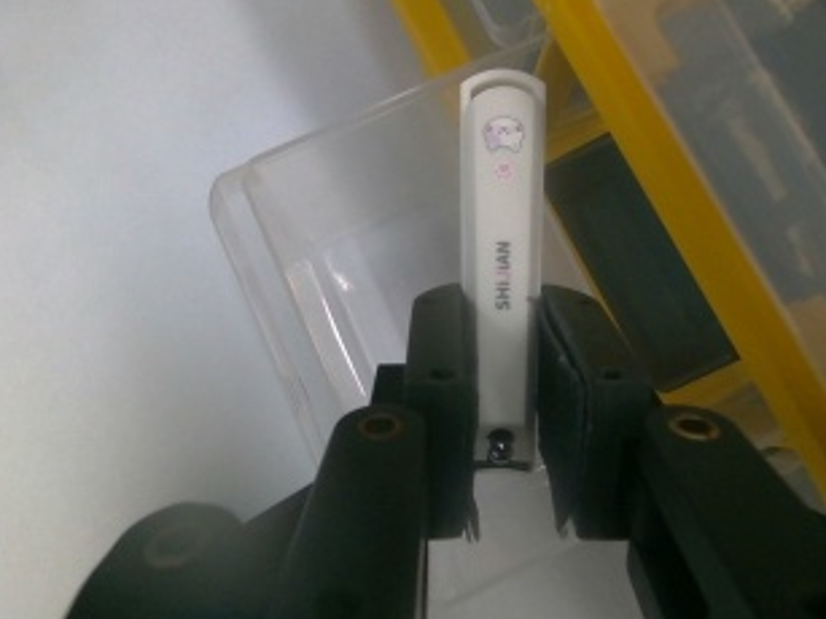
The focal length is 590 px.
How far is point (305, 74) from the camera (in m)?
0.262
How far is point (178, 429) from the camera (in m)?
0.235
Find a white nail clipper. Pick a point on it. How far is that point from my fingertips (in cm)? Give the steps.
Where the fingertips would meet: at (494, 332), depth ≈ 11.2 cm
White nail clipper: at (501, 92), depth ≈ 8.5 cm
Ahead = object depth - fingertip depth = 8.5 - 11.2 = -2.7 cm
Right of the fingertips ≈ -0.1 cm
Down from the fingertips ≈ -3.7 cm
Straight-line distance = sqrt(ahead^2 + right^2 + down^2) = sqrt((-2.7)^2 + (-0.1)^2 + (-3.7)^2) = 4.6 cm
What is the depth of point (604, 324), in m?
0.087
